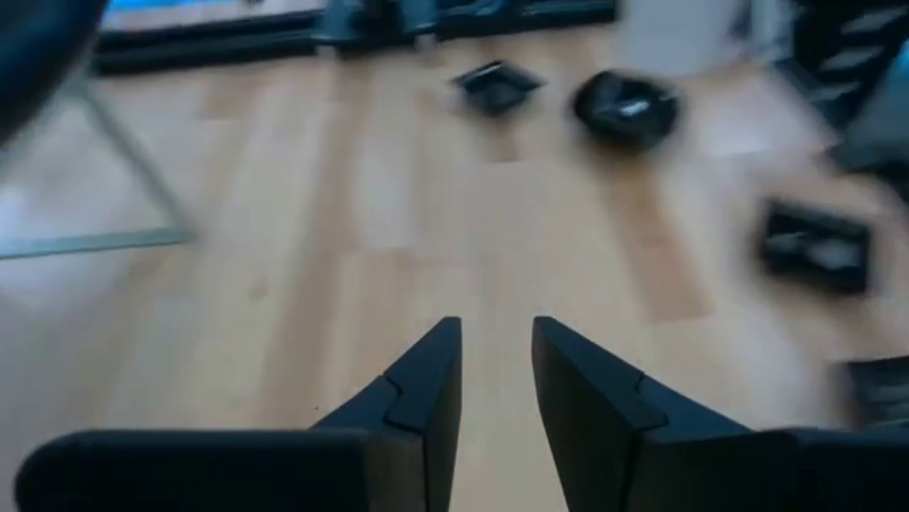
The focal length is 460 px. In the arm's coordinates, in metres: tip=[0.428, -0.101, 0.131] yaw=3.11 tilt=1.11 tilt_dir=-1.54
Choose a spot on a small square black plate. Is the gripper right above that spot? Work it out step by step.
Small square black plate: pixel (497, 86)
Spot straight below the gripper: (518, 508)
Gap right in the image ≈ 0.012 m (measured in the arm's xy plane; from this camera angle, the point appears left of the landing spot)
Gap up in the image ≈ 0.340 m
Image right, in the arm's axes = (cos(yaw), sin(yaw)) = (cos(3.11), sin(3.11)) = (-1.000, 0.032)
Image up, in the arm's axes = (-sin(yaw), cos(yaw)) = (-0.032, -1.000)
Move = gap right · image right + gap up · image up = 0.012 · (-1.000, 0.032) + 0.340 · (-0.032, -1.000) = (-0.023, -0.340) m
Target = tip + move = (0.428, -0.101) + (-0.023, -0.340) = (0.405, -0.441) m
Distance to move = √((-0.023)² + (-0.340)²) = 0.341 m
Lined up (within 0.02 m)? 0.341 ≥ 0.02, so no
